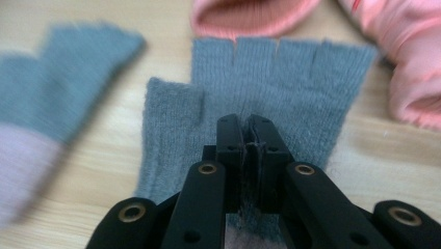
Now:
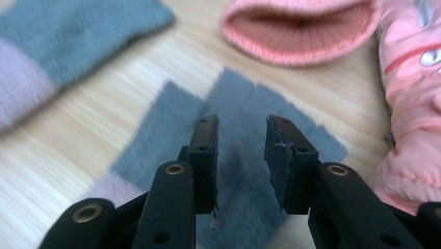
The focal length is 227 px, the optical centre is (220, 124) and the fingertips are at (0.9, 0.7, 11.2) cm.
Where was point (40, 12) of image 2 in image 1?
[17, 87]
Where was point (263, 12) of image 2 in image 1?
[226, 1]
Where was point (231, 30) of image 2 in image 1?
[203, 26]
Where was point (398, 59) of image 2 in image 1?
out of view
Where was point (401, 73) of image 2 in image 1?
[368, 3]
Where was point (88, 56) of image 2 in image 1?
[81, 104]
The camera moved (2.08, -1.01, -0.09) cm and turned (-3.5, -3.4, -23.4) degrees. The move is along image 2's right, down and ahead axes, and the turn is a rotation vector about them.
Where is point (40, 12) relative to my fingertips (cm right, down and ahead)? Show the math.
Same point in image 1: (17, 87)
Lens distortion: small
With the camera's turn undone = (17, 87) rotated by (3.5, 3.4, 23.4) degrees = (68, 2)
Disparity in x = 68 - 40 = 28 px
Pixels from centre = 68 - 220 = -152 px
Depth = (focal length * move right - pixels from centre * move ahead) / disparity = (227 * 2.08 - (-152) * (-0.09)) / 28 = (472.16 - 13.68) / 28 = 458.48 / 28 = 16.4 cm
Right of the camera = (x - centre x) * depth / focal length = (40 - 220) * 16.4 / 227 = -13.0 cm
Down from the camera = (y - centre y) * depth / focal length = (12 - 124) * 16.4 / 227 = -8.1 cm
Offset = (right, down, depth) - fingertips = (-13.0, -8.1, 16.4) - (0.9, 0.7, 11.2) = (-13.9, -8.8, 5.2) cm
Would the fingertips close on that exact spot? no
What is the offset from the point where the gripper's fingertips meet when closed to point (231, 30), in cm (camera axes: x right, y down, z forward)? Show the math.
Same point in image 1: (203, 26)
Lens distortion: small
With the camera's turn undone = (203, 26) rotated by (3.5, 3.4, 23.4) degrees = (260, 13)
Disparity in x = 260 - 231 = 29 px
Pixels from centre = 260 - 220 = 40 px
Depth = (focal length * move right - pixels from centre * move ahead) / disparity = (227 * 2.08 - 40 * (-0.09)) / 29 = (472.16 - (-3.6)) / 29 = 475.76 / 29 = 16.4 cm
Right of the camera = (x - centre x) * depth / focal length = (231 - 220) * 16.4 / 227 = 0.8 cm
Down from the camera = (y - centre y) * depth / focal length = (30 - 124) * 16.4 / 227 = -6.8 cm
Offset = (right, down, depth) - fingertips = (0.8, -6.8, 16.4) - (0.9, 0.7, 11.2) = (-0.1, -7.5, 5.2) cm
Would the fingertips close on that exact spot? no
